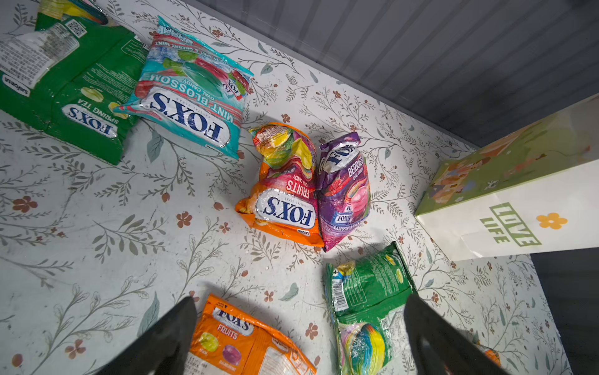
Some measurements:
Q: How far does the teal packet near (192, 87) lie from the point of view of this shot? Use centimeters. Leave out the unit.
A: 24.9
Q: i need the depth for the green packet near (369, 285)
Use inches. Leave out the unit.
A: 10.8
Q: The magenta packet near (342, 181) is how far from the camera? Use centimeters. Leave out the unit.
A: 26.6
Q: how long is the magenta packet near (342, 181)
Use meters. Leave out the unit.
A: 0.129
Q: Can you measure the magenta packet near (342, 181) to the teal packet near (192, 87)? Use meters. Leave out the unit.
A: 0.209
